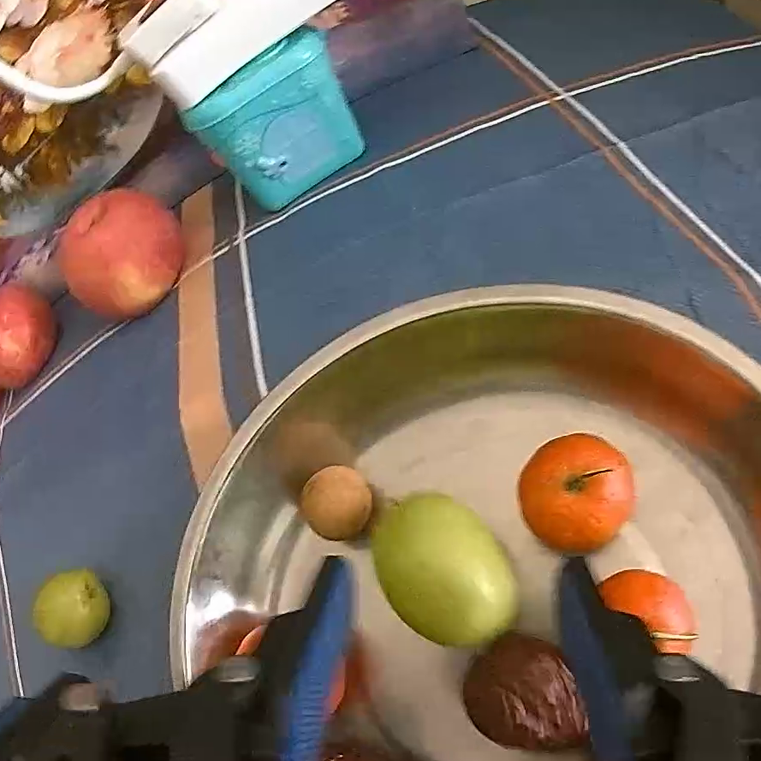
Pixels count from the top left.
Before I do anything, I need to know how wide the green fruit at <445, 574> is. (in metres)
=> It measures about 0.036 metres.
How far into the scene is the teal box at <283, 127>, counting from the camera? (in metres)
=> It's about 0.224 metres away.
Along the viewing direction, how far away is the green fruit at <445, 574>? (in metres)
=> Approximately 0.141 metres.
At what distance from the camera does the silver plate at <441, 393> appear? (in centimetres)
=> 19.2 centimetres.
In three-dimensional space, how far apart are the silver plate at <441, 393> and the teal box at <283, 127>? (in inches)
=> 6.5 inches
